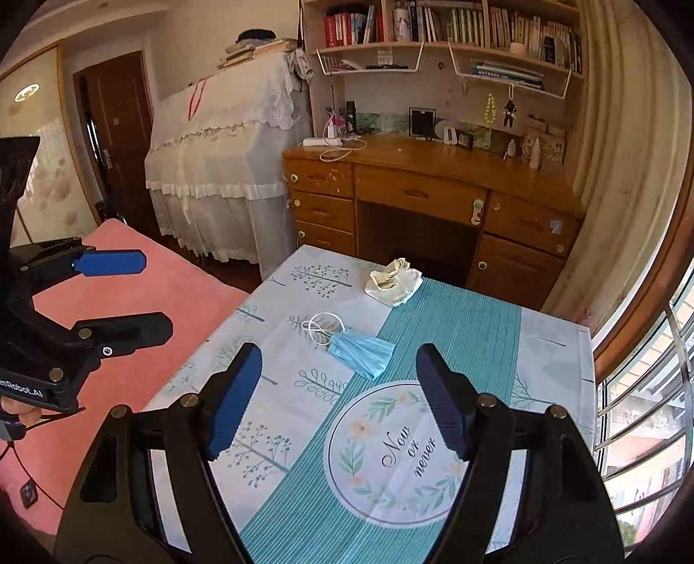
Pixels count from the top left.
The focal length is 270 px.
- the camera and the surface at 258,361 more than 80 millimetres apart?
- Yes.
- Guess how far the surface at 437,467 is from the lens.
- 247 millimetres.
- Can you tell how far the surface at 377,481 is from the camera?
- 245 millimetres.
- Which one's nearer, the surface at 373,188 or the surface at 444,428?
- The surface at 444,428.
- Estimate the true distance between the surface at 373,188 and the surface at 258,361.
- 923 millimetres.
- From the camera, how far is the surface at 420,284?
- 450 millimetres.
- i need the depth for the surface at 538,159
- 807 millimetres.
